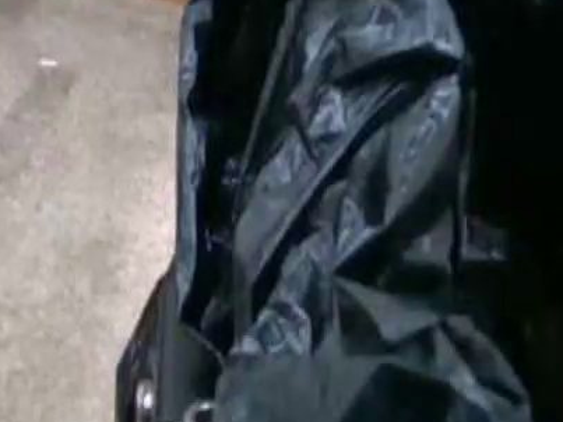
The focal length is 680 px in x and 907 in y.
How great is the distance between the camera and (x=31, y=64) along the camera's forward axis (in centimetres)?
77.5

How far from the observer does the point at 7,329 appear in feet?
1.737

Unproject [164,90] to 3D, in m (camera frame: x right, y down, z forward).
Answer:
(-0.140, -0.107, 0.804)

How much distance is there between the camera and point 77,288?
57.5 centimetres

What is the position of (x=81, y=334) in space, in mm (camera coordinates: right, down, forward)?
(-165, 76, 545)

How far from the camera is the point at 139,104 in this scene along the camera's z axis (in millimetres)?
775

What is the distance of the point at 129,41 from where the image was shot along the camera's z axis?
2.825 ft

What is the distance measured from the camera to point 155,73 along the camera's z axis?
2.712ft

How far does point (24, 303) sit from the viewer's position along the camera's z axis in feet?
1.801

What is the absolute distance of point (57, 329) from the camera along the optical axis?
21.37 inches

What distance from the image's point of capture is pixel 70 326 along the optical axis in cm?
54.8
